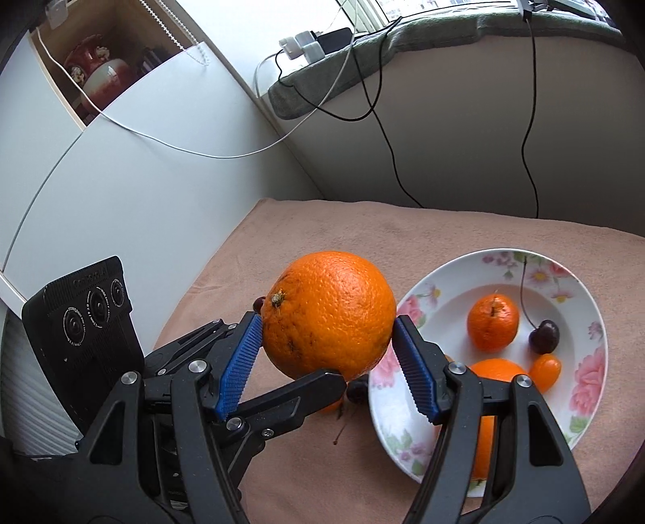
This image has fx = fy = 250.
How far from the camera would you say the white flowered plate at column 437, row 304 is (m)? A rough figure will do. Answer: 0.18m
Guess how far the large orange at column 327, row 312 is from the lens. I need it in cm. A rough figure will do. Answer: 10cm
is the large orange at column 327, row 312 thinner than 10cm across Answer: yes
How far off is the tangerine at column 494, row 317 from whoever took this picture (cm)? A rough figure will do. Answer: 13cm
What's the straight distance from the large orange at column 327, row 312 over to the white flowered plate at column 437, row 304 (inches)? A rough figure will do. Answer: 5in
